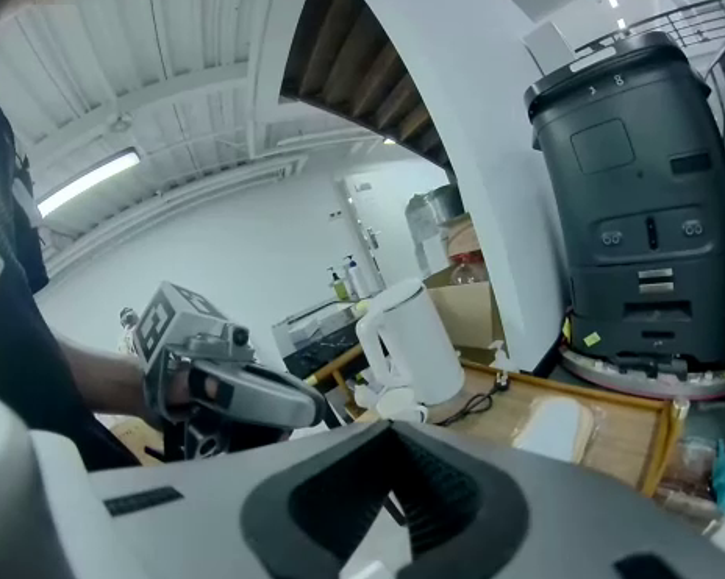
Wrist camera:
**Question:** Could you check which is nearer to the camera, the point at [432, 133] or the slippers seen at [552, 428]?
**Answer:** The slippers seen at [552, 428]

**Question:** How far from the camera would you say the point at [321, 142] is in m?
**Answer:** Approx. 2.69 meters

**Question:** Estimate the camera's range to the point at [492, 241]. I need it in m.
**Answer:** Approx. 0.69 meters

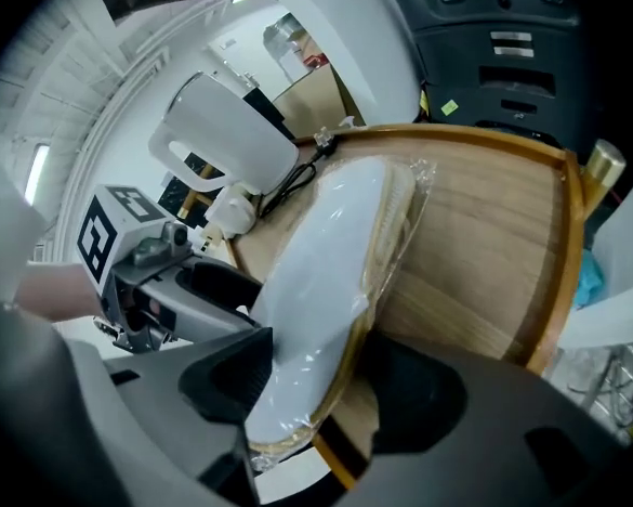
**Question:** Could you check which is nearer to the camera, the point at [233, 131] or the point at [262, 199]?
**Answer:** The point at [233, 131]

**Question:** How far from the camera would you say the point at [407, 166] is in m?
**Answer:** Approx. 0.14 meters

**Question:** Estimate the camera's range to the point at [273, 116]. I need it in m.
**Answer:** Approx. 0.47 meters

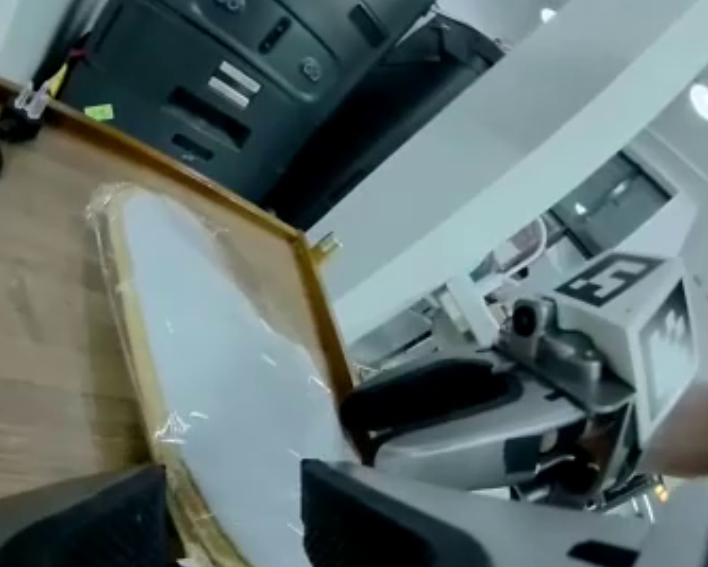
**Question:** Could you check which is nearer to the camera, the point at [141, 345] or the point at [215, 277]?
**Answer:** The point at [141, 345]

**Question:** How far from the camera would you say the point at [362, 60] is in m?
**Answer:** Approx. 0.70 meters

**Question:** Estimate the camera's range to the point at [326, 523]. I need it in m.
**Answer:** Approx. 0.08 meters

